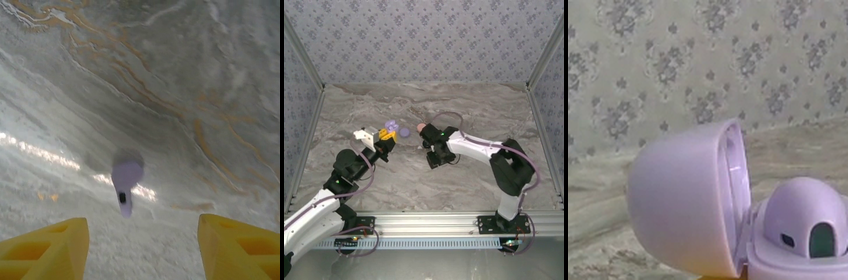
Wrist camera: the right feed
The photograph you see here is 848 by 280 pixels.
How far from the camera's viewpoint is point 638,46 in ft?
2.124

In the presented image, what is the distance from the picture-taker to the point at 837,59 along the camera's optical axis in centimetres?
81.5

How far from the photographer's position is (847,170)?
699 mm

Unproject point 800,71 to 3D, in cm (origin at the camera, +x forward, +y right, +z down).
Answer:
(78.7, 13.5, -10.0)

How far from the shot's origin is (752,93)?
2.496 ft

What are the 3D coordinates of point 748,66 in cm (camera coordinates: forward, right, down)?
(73.4, 5.5, -10.0)

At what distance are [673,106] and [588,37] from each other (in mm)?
137

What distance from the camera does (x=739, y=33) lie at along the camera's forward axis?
70.2cm

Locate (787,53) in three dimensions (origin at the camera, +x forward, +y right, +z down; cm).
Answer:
(75.7, 11.2, -12.1)

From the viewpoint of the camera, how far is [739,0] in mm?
679

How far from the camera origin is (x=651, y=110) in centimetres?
69.5

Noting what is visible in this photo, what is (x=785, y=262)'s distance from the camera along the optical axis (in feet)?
0.229

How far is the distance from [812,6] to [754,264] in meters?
0.713

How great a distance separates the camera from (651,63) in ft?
2.179
